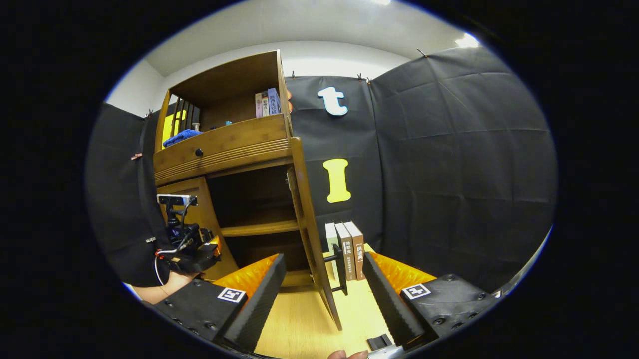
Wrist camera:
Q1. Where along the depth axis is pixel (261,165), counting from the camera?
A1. 44.4cm

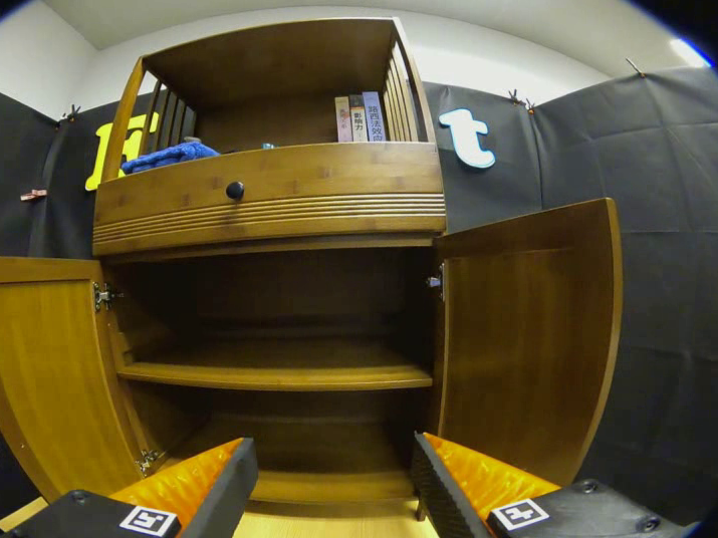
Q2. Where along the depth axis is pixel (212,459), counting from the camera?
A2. 10.6cm

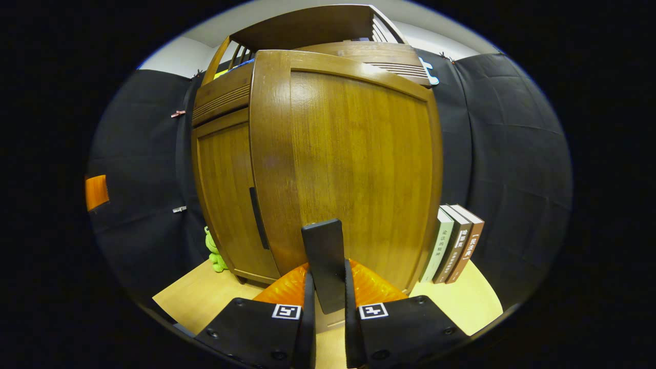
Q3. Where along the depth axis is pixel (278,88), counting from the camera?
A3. 10.3cm

